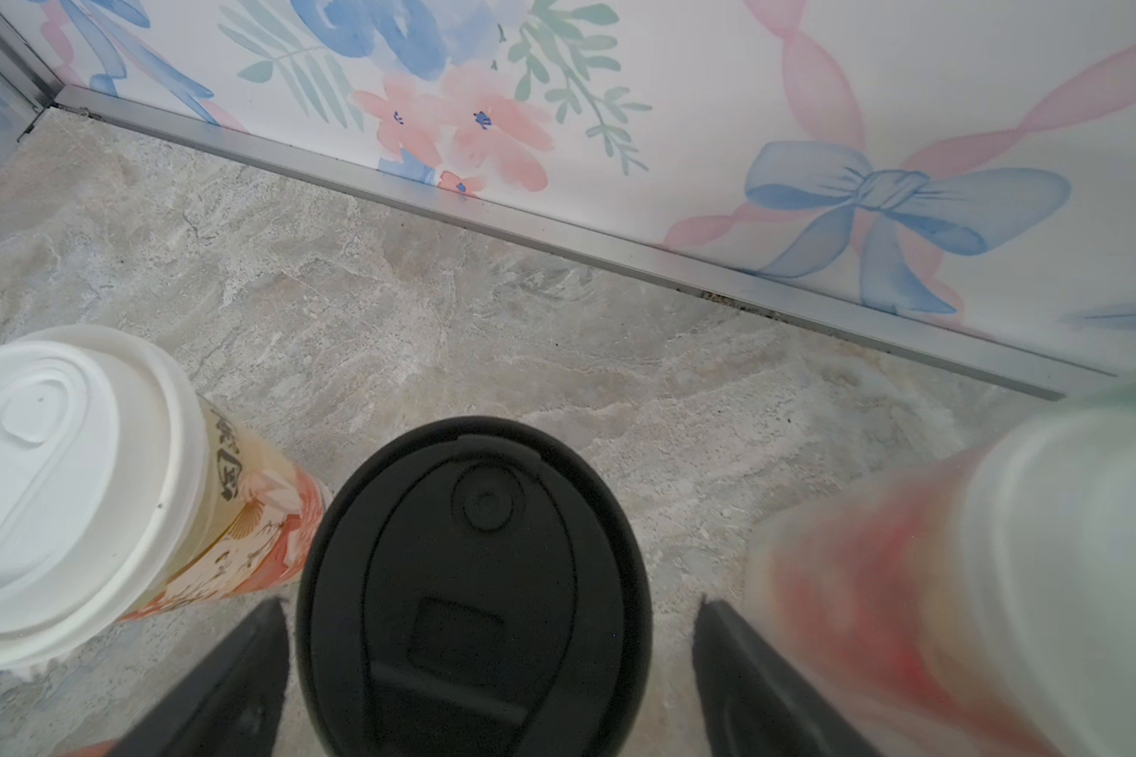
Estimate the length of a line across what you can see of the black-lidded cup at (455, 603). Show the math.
True span ≈ 8.2 cm
Endpoints: (298, 603), (650, 603)
Span in the image = 650 - 298 = 352 px
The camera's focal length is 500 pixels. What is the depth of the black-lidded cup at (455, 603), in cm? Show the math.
Distance from the camera = focal length × true span / span in the image = 500 × 8.2 / 352 = 11.6 cm
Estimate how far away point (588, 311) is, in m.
0.343
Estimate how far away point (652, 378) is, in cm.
32.3
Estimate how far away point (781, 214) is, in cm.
31.5
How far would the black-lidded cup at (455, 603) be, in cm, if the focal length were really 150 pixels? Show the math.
Distance from the camera = focal length × true span / span in the image = 150 × 8.2 / 352 = 3.5 cm
